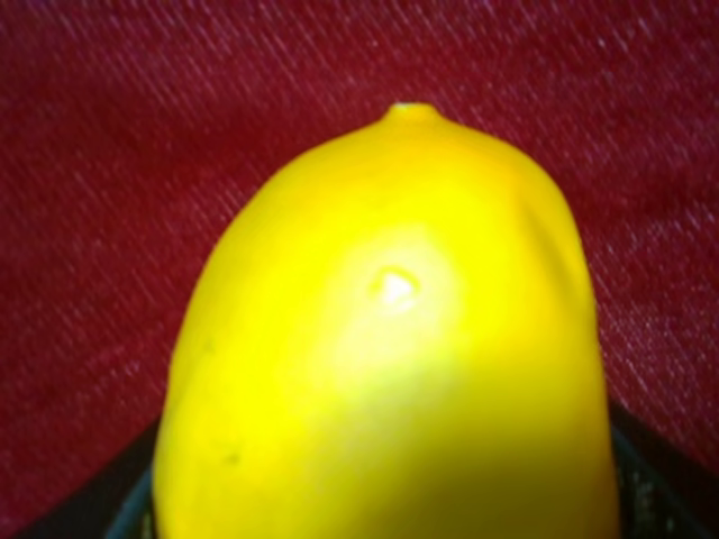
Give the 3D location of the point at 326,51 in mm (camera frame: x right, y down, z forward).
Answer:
(-6, -39, 123)

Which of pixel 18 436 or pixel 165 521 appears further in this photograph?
pixel 18 436

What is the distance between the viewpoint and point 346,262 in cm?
7.6

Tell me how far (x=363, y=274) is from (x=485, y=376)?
0.017m

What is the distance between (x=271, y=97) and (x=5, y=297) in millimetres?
64

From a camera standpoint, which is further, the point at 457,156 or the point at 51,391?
the point at 51,391

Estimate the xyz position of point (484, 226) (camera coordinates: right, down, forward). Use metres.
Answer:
(0.014, -0.005, 0.079)

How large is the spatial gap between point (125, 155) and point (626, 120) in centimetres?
9.1

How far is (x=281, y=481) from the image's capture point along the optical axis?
7.1cm

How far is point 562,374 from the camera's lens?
0.078m

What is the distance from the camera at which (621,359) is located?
0.423ft

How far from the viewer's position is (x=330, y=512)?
0.070m

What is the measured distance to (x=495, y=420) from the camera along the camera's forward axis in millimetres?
73

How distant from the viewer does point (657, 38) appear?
0.392ft

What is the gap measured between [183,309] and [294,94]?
4.5 centimetres

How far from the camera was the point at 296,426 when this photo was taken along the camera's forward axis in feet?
0.235

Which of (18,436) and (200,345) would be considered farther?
(18,436)

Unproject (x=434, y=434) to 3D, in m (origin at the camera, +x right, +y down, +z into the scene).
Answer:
(0.007, 0.017, 0.071)

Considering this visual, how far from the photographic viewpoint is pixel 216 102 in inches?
4.92

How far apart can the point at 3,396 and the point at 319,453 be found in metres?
0.093
